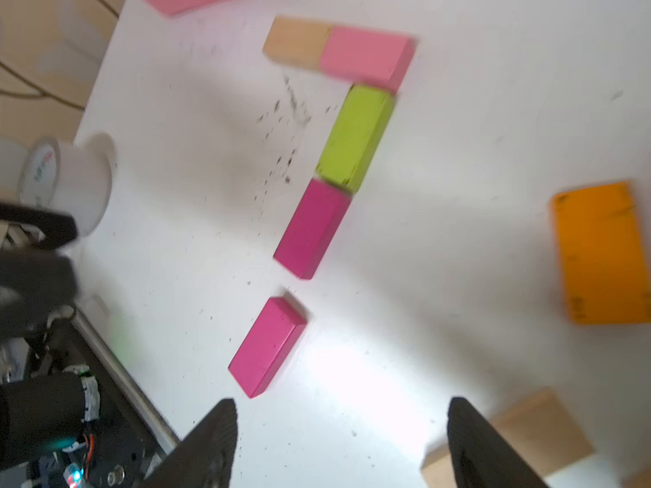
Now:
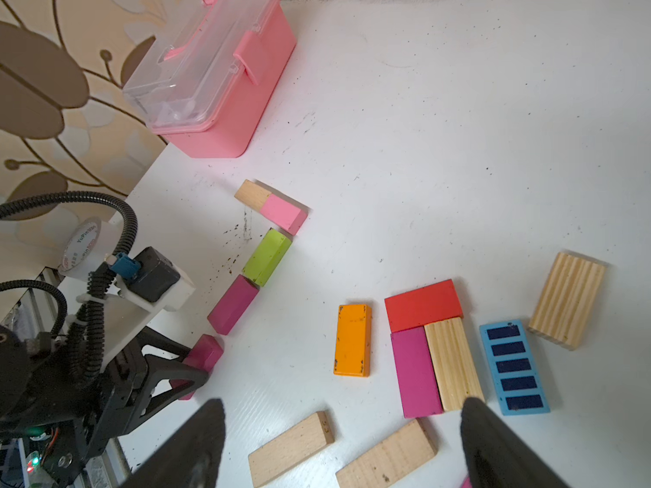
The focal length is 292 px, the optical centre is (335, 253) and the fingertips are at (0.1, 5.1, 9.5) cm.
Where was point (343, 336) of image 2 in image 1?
[584, 251]
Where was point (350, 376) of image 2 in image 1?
[622, 325]
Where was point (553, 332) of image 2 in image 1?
out of view
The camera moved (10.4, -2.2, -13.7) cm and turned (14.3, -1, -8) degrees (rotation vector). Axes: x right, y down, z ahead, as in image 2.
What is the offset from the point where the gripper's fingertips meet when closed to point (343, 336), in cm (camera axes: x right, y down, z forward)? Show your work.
Match in image 1: (584, 251)
Lens distortion: small
Corrected for the turn = (584, 251) rotated by (-14.3, 1, 8) degrees = (597, 364)
Parallax in x = 597 − 343 = 254 px
Pixels from centre = 597 − 335 = 262 px
Depth = (focal length × move right − pixels from centre × move ahead) ÷ parallax = (292 × 10.4 − 262 × (-13.7)) ÷ 254 = (3036.8 − (-3589.4)) ÷ 254 = 6626.2 ÷ 254 = 26.1 cm
Right of the camera ≈ 0.7 cm
Down from the camera ≈ 7.0 cm
From the fingertips = (right, down, depth) − fingertips = (0.7, 7.0, 26.1) − (0.1, 5.1, 9.5) = (0.6, 1.9, 16.6) cm
If I closed now, would that point be between the fingertips? no
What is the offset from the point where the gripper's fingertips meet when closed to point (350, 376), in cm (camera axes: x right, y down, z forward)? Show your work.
Match in image 1: (622, 325)
Lens distortion: small
Corrected for the turn = (622, 325) rotated by (-14.3, 1, 8) degrees = (648, 459)
Parallax in x = 648 − 350 = 298 px
Pixels from centre = 648 − 335 = 313 px
Depth = (focal length × move right − pixels from centre × move ahead) ÷ parallax = (292 × 10.4 − 313 × (-13.7)) ÷ 298 = (3036.8 − (-4288.1)) ÷ 298 = 7324.9 ÷ 298 = 24.6 cm
Right of the camera ≈ 1.3 cm
Down from the camera ≈ 9.7 cm
From the fingertips = (right, down, depth) − fingertips = (1.3, 9.7, 24.6) − (0.1, 5.1, 9.5) = (1.2, 4.6, 15.1) cm
If I closed now, would that point be between the fingertips? no
